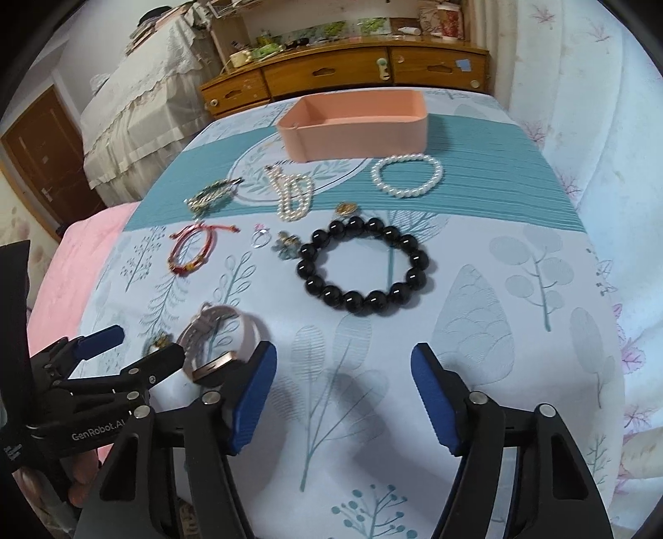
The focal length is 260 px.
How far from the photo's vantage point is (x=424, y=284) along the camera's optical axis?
166 mm

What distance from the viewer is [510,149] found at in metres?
0.244

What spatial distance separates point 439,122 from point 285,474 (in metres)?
0.432

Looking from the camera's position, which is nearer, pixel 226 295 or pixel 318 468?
pixel 318 468

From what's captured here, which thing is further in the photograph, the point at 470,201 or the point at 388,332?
the point at 470,201

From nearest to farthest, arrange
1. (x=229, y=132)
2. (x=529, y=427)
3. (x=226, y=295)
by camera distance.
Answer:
(x=529, y=427), (x=226, y=295), (x=229, y=132)

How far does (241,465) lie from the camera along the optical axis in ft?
0.429

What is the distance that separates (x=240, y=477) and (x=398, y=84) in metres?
1.071

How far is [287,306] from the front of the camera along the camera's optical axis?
0.611 ft

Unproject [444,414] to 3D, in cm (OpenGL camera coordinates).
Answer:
(3.5, -4.5, -7.5)

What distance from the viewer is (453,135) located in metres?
0.270

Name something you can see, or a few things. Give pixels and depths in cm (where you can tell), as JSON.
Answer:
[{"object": "black bead bracelet", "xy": [367, 265]}, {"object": "wooden dresser", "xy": [344, 75], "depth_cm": 70.2}, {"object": "pink tray", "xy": [356, 129], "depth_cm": 23.2}]

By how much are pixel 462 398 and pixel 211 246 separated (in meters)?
0.255

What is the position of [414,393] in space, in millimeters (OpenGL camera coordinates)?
(44, -65, -139)

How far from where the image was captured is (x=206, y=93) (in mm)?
790

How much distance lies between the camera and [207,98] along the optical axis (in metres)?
0.814

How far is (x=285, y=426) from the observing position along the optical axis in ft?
0.468

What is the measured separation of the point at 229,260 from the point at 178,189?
24.0cm
